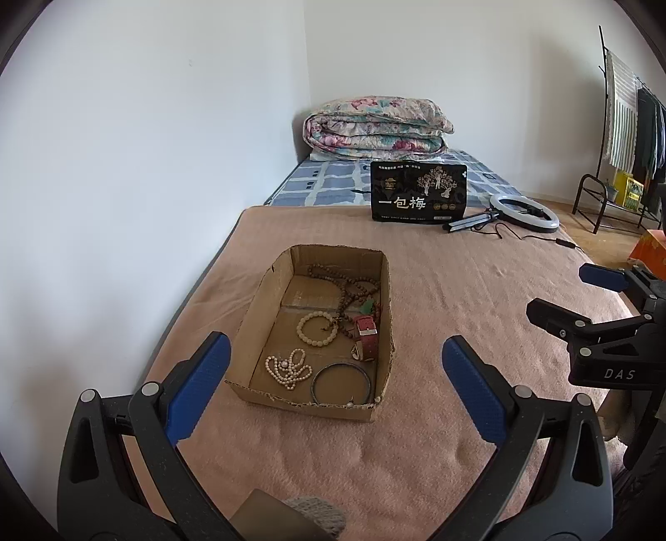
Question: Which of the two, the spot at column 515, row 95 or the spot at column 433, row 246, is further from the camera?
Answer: spot at column 515, row 95

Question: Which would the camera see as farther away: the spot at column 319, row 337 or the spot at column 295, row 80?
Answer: spot at column 295, row 80

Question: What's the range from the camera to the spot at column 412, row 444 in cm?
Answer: 22

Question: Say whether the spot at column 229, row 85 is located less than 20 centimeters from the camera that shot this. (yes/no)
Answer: no

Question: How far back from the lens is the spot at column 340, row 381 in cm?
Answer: 29

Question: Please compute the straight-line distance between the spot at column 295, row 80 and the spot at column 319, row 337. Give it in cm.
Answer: 128

